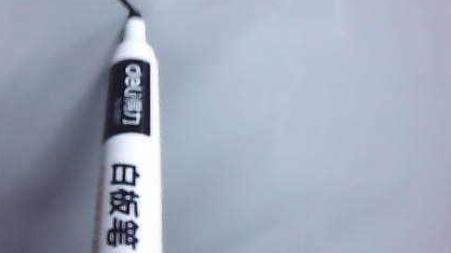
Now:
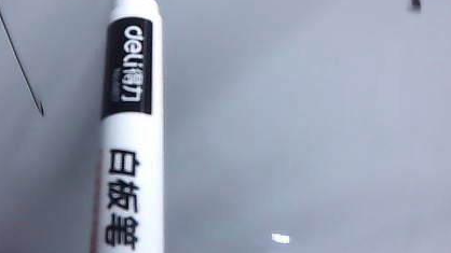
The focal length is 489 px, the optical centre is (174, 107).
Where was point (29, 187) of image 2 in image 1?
out of view
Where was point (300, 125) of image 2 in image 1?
hidden
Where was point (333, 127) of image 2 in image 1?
hidden
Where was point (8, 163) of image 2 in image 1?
out of view
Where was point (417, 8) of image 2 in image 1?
hidden
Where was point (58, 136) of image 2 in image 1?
out of view
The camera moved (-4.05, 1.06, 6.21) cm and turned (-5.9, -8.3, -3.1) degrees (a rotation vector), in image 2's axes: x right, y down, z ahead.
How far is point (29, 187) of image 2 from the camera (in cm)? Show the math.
Match in image 1: out of view, so can't triangulate
Depth: about 27.6 cm
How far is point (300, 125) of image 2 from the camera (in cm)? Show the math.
Match in image 1: hidden, so can't triangulate
Depth: about 16.7 cm
